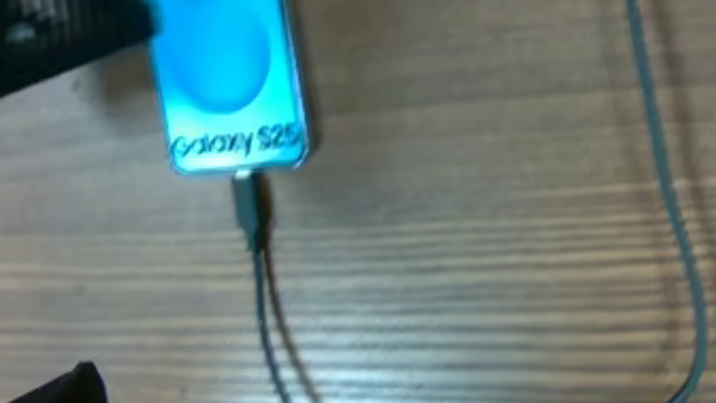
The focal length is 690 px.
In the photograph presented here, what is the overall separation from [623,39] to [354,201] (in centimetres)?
12.7

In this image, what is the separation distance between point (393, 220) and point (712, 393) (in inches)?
5.60

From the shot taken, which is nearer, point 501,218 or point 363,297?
point 501,218

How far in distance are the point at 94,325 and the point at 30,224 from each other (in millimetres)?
60

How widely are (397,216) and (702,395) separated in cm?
13.9

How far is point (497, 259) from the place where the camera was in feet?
0.908

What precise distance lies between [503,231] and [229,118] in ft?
0.409

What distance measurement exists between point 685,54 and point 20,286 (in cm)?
33.9

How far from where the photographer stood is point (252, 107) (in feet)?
0.965

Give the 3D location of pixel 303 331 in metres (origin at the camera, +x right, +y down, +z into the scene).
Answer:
(-0.023, 0.058, 0.321)

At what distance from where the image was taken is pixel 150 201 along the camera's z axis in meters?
0.337

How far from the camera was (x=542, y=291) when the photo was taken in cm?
27.3

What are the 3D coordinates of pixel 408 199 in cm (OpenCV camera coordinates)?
(2.2, -0.1, 28.6)

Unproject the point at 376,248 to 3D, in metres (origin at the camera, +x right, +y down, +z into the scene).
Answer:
(0.009, 0.020, 0.297)

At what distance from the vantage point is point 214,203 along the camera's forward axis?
12.72 inches

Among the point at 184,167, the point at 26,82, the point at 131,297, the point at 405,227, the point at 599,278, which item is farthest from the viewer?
the point at 131,297

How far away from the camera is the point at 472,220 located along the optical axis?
27.7 centimetres

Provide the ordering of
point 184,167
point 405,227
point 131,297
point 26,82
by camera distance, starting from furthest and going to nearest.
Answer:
point 131,297 > point 184,167 > point 405,227 > point 26,82

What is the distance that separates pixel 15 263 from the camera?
37.9cm

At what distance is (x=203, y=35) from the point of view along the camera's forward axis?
0.297m

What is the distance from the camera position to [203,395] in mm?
352

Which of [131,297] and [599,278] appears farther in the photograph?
[131,297]

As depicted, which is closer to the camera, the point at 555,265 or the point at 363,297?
the point at 555,265
